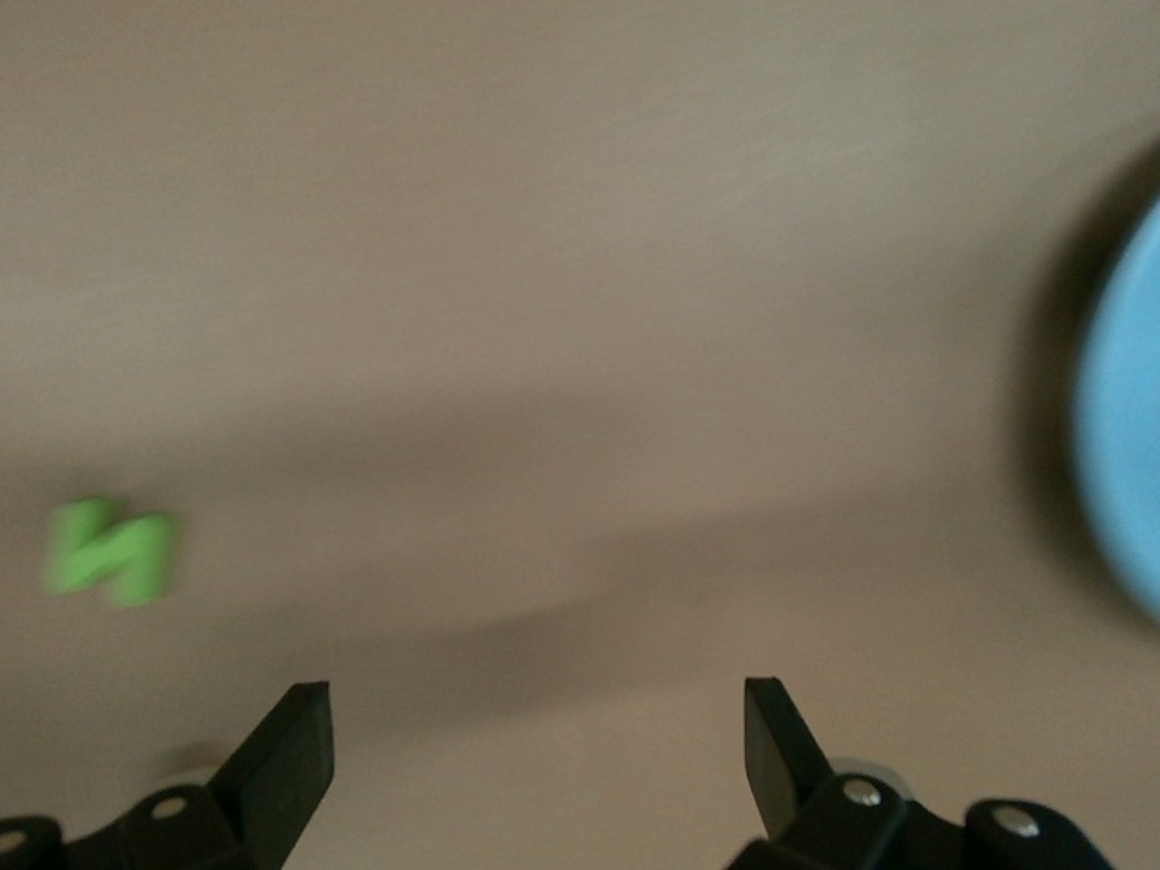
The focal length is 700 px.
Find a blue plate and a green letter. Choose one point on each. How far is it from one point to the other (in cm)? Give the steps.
Blue plate: at (1117, 388), depth ≈ 23.2 cm
Green letter: at (131, 553), depth ≈ 22.8 cm
Difference across the image ≈ 33.1 cm
Depth difference = 23.2 - 22.8 = 0.4 cm
Distance = √(difference across the image² + depth difference²) = √(33.1² + 0.4²) = 33.1 cm
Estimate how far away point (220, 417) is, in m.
0.229
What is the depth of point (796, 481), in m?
0.241
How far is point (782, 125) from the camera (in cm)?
21.9
